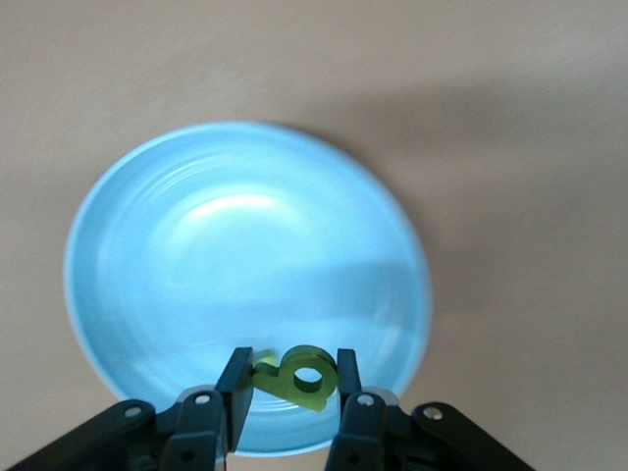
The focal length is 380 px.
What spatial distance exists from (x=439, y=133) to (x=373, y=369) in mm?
138

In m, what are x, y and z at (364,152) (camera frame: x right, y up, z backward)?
(0.025, 0.047, -0.203)

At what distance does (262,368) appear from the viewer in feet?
0.504

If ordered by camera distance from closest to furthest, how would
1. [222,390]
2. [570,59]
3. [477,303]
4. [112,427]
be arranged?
[112,427] → [222,390] → [570,59] → [477,303]

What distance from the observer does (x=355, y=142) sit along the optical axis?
0.664ft

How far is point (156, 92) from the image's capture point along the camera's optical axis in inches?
8.01

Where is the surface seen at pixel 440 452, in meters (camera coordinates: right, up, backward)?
(0.032, -0.056, -0.098)

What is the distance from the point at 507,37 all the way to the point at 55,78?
0.775 ft

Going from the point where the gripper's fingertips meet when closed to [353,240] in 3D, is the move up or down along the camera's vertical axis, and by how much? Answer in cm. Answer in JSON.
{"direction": "up", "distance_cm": 6.2}

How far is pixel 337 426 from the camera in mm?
229

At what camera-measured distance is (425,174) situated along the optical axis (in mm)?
204

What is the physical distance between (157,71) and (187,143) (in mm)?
47

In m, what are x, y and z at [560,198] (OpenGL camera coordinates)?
(0.130, 0.022, -0.202)

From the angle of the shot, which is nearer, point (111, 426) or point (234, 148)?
point (111, 426)

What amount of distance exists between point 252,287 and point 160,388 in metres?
0.092

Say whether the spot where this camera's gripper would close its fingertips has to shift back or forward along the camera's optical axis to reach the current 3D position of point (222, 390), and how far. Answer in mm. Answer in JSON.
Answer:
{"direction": "back", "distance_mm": 39}

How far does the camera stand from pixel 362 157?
204 millimetres

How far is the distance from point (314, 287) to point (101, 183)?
126 mm

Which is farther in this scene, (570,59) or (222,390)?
(570,59)

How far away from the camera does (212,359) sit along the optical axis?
9.54 inches

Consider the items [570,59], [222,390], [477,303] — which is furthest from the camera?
[477,303]

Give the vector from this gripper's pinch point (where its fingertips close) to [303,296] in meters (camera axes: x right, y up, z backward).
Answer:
(0.002, 0.028, -0.062)

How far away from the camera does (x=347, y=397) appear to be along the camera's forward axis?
0.123 m

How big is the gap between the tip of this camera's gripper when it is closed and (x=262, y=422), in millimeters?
98

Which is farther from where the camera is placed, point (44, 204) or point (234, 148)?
point (44, 204)

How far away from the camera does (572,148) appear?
194 millimetres

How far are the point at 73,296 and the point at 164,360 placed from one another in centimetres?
6.7
